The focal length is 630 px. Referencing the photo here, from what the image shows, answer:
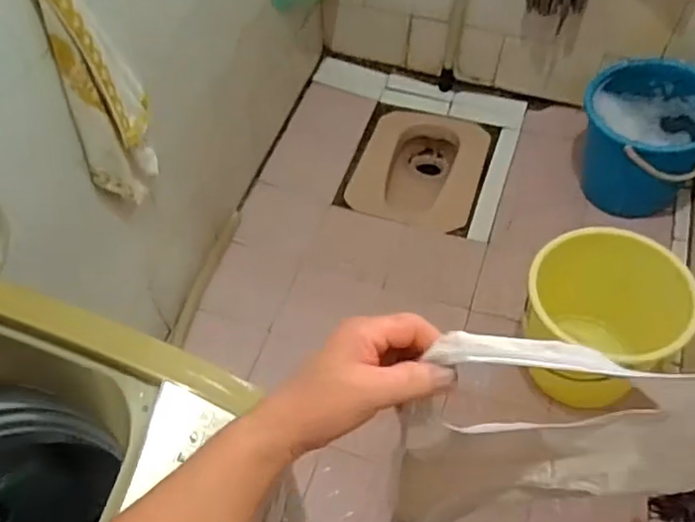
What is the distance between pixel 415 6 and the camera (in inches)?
77.29

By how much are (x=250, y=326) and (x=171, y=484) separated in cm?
129.7

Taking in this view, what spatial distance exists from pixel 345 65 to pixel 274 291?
2.826 ft

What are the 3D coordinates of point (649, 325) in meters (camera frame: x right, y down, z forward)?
(0.666, 0.147, 1.390)

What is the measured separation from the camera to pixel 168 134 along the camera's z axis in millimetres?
1427

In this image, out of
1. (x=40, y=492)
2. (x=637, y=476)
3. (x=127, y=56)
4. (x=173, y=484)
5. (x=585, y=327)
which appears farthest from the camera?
(x=585, y=327)

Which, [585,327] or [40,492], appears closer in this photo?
[40,492]

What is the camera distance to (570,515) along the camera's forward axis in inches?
51.34

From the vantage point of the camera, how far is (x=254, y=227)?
1833 millimetres

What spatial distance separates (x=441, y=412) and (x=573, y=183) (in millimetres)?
825

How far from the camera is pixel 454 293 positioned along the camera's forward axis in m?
1.69

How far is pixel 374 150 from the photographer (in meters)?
2.07

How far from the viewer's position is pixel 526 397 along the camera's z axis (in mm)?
1483

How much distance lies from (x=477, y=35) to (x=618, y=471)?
175.4 cm

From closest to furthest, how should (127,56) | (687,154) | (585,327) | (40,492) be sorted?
1. (40,492)
2. (127,56)
3. (585,327)
4. (687,154)

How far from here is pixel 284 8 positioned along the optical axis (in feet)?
5.85

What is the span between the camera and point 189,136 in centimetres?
151.2

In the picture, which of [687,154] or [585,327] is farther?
[687,154]

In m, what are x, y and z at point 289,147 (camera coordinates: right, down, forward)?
(-0.185, -0.346, 1.992)

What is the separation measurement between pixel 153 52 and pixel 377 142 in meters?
0.91

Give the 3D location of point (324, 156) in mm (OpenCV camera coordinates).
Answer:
(-75, -323, 2021)

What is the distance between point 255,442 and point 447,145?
1915 mm
